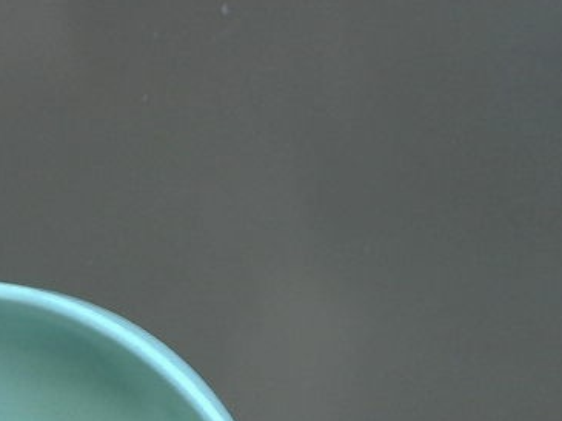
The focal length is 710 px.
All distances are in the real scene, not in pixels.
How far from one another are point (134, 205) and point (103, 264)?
0.088ft

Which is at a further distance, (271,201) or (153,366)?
(271,201)

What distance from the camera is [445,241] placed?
0.781 ft

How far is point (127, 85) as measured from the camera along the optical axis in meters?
0.258

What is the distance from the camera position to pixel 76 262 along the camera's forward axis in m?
0.272

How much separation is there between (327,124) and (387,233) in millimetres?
42

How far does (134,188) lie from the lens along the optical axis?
262mm

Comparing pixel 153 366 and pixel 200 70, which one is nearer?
pixel 153 366

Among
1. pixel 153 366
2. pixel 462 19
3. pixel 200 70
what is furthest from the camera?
pixel 200 70

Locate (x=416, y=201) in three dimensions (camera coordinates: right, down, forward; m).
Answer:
(0.044, -0.003, 0.238)

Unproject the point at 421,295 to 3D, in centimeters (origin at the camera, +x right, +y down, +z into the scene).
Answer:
(4.6, 2.8, 24.2)

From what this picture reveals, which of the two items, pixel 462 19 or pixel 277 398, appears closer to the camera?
pixel 462 19

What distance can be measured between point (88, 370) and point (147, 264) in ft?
0.263

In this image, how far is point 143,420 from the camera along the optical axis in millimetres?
192

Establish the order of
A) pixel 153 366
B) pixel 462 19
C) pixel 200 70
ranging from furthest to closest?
1. pixel 200 70
2. pixel 462 19
3. pixel 153 366

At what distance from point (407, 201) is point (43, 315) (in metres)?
0.122

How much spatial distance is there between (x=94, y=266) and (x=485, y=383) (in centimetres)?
14.6

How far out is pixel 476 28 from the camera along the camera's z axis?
0.227 meters

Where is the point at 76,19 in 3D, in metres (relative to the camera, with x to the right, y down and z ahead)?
(-0.076, -0.071, 0.259)

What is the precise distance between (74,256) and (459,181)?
0.145 m

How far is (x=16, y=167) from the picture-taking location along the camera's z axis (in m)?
0.273

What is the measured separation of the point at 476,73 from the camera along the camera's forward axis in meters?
0.229

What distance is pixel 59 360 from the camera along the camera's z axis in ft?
0.609
